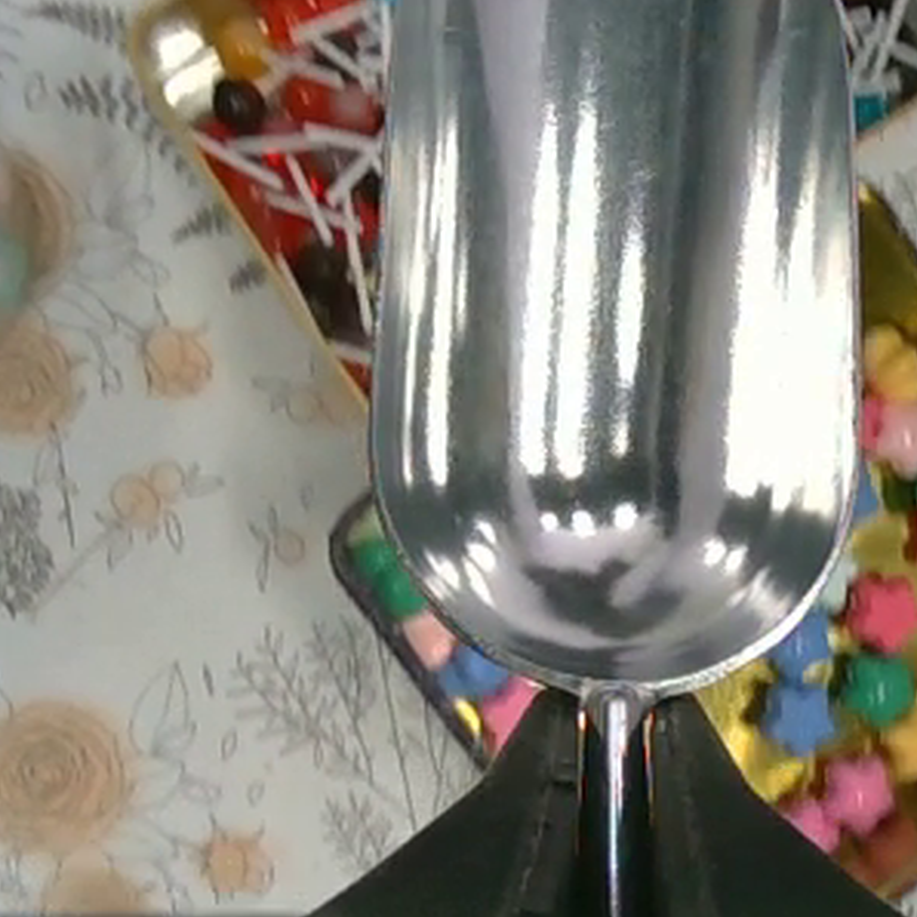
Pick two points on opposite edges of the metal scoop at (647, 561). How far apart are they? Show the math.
Actual size ≈ 4.8 cm
Edge pixels: (407, 561), (832, 561)
Size in the image = 832 - 407 = 425 px
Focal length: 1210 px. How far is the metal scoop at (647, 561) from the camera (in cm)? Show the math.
Distance = focal length × actual size / size in the image = 1210 × 4.8 / 425 = 13.7 cm
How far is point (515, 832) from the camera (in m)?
0.096
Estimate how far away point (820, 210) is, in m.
0.145
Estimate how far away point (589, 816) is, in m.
0.111
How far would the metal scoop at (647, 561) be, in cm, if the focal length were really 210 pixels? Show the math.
Distance = focal length × actual size / size in the image = 210 × 4.8 / 425 = 2.4 cm
